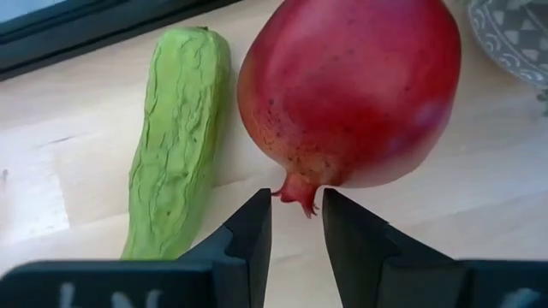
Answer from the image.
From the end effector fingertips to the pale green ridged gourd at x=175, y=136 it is 0.064 meters.
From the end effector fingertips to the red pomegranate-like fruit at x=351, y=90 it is 0.050 meters.
